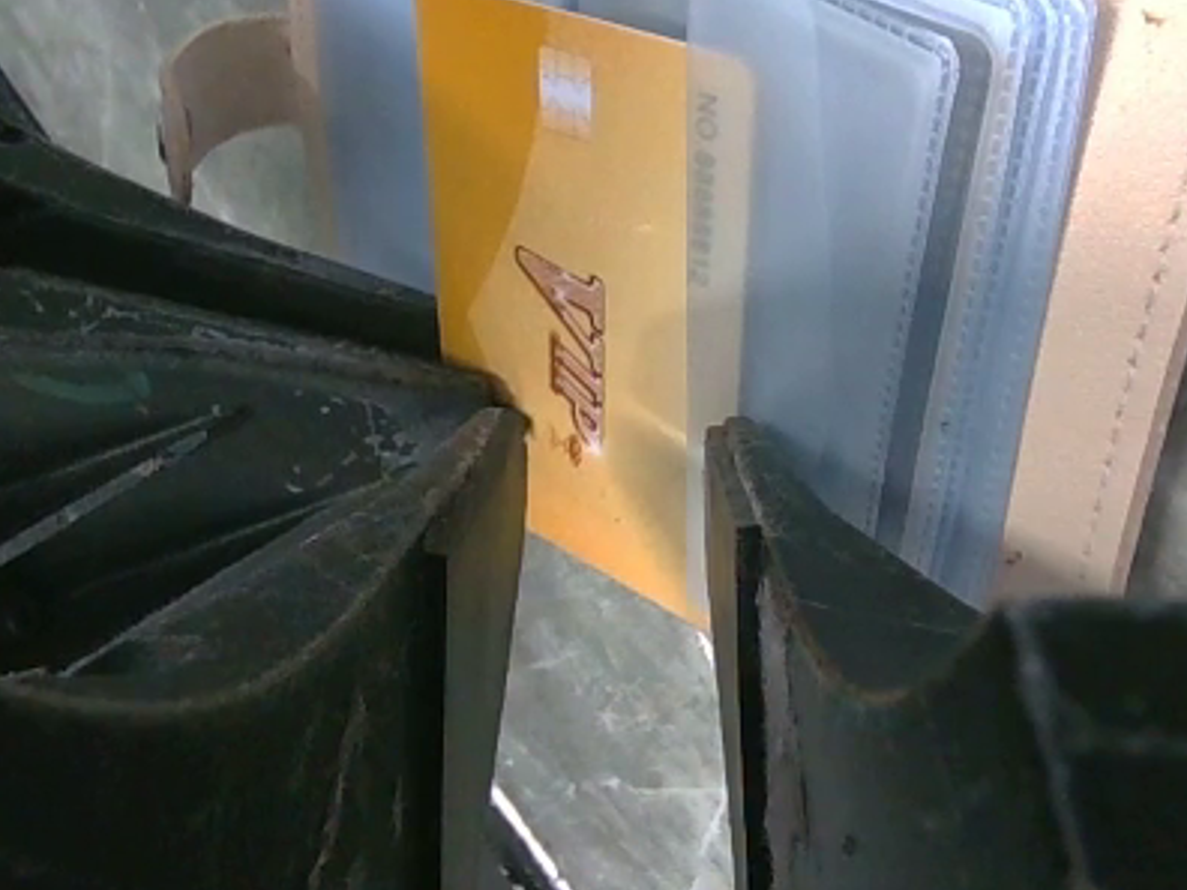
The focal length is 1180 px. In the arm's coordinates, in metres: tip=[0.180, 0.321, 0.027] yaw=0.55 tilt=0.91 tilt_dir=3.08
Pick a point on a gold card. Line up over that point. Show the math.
Gold card: pixel (589, 148)
Going straight down, the gripper lands at: (673, 407)
Offset right in the image ≈ -0.011 m
Offset up in the image ≈ 0.034 m
Image right, in the arm's axes = (cos(yaw), sin(yaw)) = (cos(0.55), sin(0.55)) = (0.853, 0.523)
Image up, in the arm's axes = (-sin(yaw), cos(yaw)) = (-0.523, 0.853)
Move = offset right × image right + offset up × image up = -0.011 × (0.853, 0.523) + 0.034 × (-0.523, 0.853) = (-0.027, 0.023) m
Goal = tip + move = (0.180, 0.321) + (-0.027, 0.023) = (0.153, 0.344) m
Length of the move = √((-0.027)² + 0.023²) = 0.035 m
Lined up to begin with (within 0.02 m)? 0.035 ≥ 0.02, so no
